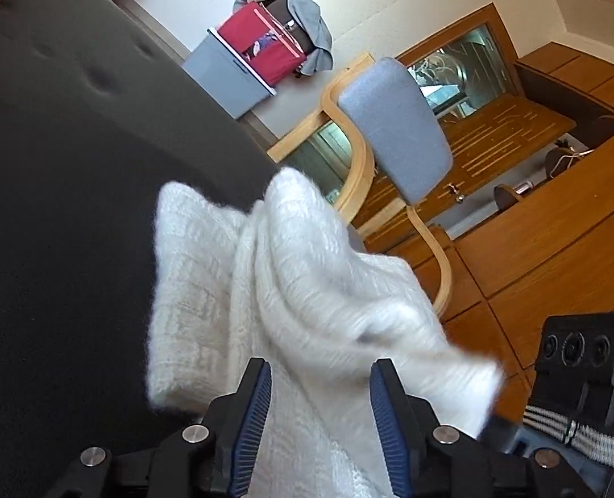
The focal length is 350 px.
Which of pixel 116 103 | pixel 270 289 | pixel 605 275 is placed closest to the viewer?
pixel 270 289

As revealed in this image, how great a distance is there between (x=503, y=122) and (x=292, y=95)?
1.637 meters

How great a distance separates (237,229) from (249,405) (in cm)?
15.5

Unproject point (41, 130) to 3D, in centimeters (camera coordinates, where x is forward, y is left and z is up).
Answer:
(14.8, 15.0, 7.0)

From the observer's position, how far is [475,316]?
1.330m

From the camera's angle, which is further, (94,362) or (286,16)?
(286,16)

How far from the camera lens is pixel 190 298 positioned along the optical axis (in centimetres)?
16.6

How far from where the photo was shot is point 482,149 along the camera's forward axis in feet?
7.475

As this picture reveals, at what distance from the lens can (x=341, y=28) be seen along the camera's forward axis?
2047 millimetres

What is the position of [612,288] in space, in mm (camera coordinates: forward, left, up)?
(962, -1171, -129)

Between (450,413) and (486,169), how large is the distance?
7.860ft

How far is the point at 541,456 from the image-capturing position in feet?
0.195

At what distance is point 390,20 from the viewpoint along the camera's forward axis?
201.7 centimetres

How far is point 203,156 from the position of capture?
0.983ft

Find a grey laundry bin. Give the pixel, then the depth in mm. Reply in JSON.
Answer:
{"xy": [237, 76], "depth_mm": 1840}

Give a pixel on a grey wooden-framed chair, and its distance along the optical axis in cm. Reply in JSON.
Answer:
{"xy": [396, 128], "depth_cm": 87.3}

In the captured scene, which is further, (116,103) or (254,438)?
(116,103)

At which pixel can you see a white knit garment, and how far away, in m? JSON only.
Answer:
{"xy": [305, 275], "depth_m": 0.169}

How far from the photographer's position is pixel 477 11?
194.2cm

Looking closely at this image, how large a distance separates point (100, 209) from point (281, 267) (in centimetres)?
10.3
